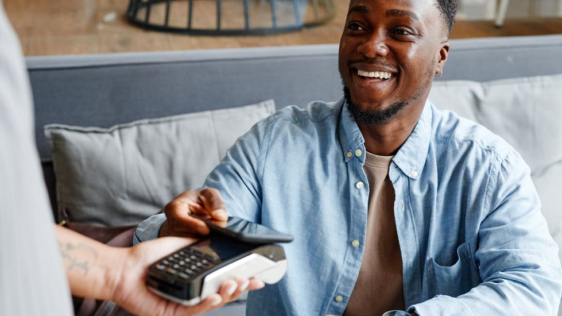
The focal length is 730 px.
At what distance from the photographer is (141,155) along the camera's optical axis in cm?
178

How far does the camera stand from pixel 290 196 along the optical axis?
1.30 metres

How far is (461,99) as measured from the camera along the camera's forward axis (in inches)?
76.1

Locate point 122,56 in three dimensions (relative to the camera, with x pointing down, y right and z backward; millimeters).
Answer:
(-276, -429, -1965)

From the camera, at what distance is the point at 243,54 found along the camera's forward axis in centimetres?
200

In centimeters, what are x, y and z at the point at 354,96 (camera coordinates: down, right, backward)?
(-11, 13, -131)

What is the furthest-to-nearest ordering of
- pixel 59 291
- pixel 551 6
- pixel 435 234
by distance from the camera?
pixel 551 6 → pixel 435 234 → pixel 59 291

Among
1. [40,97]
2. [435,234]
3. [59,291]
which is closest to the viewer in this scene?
[59,291]

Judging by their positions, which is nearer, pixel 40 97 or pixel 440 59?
pixel 440 59

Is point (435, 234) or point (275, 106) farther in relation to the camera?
point (275, 106)

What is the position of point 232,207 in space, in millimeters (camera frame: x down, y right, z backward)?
(84, -83, -1239)

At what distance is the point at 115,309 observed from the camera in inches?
64.4

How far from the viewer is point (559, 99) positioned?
197cm

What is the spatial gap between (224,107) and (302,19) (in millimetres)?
746

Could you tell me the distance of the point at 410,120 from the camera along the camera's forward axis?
133cm

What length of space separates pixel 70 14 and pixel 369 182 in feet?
4.95

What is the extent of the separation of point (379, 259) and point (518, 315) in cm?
28

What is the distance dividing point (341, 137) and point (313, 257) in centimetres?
22

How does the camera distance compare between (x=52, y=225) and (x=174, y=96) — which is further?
(x=174, y=96)

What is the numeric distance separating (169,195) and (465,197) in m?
0.80

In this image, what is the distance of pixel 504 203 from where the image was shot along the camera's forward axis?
4.00 feet

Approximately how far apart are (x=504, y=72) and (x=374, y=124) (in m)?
0.92

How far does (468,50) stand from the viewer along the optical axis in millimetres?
2075
